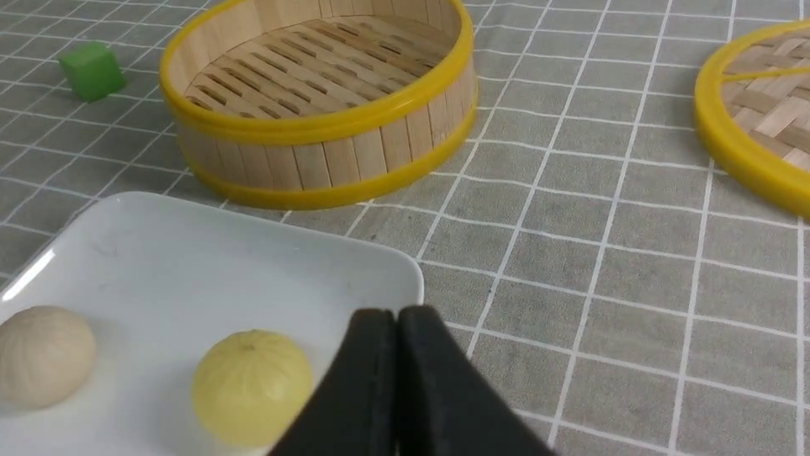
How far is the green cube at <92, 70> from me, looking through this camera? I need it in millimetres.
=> About 631 mm.
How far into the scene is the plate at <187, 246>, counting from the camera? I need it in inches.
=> About 18.5 in.
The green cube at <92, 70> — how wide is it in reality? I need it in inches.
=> About 1.7 in.
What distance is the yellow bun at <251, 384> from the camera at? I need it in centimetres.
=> About 33.6 cm.
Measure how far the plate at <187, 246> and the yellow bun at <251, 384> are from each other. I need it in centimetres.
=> About 15.4 cm.
